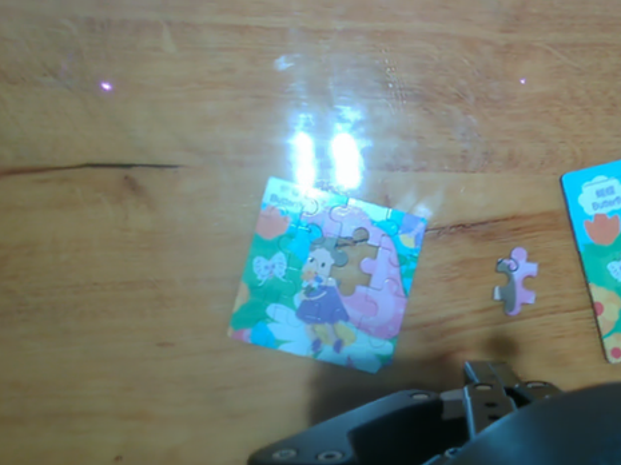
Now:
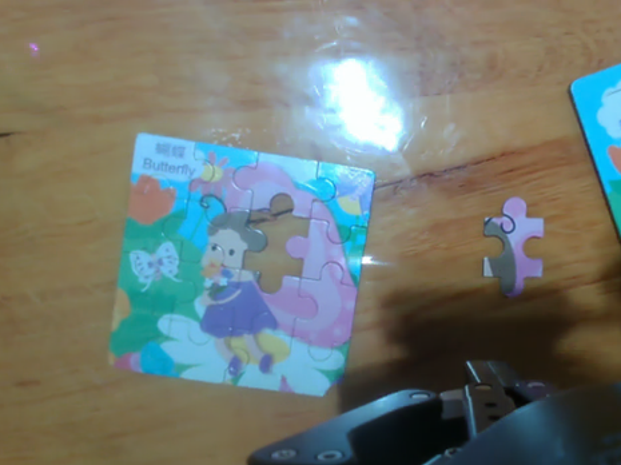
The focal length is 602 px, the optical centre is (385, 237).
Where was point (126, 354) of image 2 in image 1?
[241, 329]
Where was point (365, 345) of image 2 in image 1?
[408, 340]
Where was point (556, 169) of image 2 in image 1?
[548, 231]
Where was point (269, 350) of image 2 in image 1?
[341, 336]
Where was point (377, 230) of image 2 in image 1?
[423, 260]
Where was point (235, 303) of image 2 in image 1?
[321, 301]
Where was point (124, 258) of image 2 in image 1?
[249, 261]
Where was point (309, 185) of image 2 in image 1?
[381, 223]
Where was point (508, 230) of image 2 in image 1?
[513, 269]
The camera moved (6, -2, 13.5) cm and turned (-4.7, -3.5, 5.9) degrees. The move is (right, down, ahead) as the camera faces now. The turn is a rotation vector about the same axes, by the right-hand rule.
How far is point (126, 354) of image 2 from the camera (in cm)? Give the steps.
Match in image 1: (241, 329)
Lens distortion: small
With the camera's turn undone = (241, 329) rotated by (4.7, 3.5, -5.9) degrees = (288, 290)
Shift in x = 288 - 126 = 162 px
Pixels from centre = 288 - 385 = -97 px
Depth = (focal length * move right - pixels from centre * move ahead) / shift = (602 * 6 - (-97) * 13.5) / 162 = (3612 - (-1309.5)) / 162 = 4921.5 / 162 = 30.4 cm
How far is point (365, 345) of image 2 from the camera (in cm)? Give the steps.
Match in image 1: (408, 340)
Lens distortion: small
With the camera's turn undone = (408, 340) rotated by (4.7, 3.5, -5.9) degrees = (452, 285)
Shift in x = 452 - 365 = 87 px
Pixels from centre = 452 - 385 = 67 px
Depth = (focal length * move right - pixels from centre * move ahead) / shift = (602 * 6 - 67 * 13.5) / 87 = (3612 - 904.5) / 87 = 2707.5 / 87 = 31.1 cm
